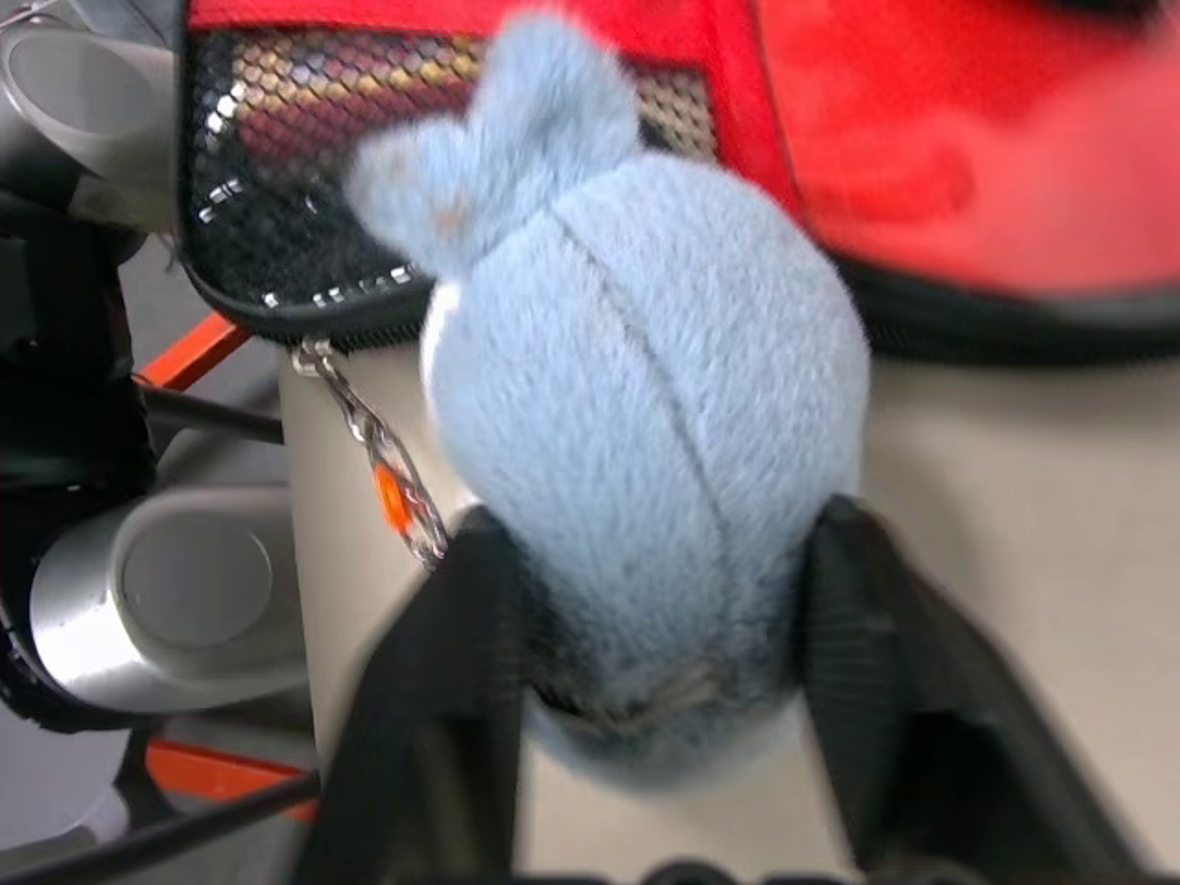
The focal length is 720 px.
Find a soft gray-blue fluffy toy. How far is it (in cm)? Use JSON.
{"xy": [625, 424], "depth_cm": 7.4}
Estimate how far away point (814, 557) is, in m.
0.079
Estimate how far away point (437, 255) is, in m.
0.080
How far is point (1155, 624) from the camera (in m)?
0.142
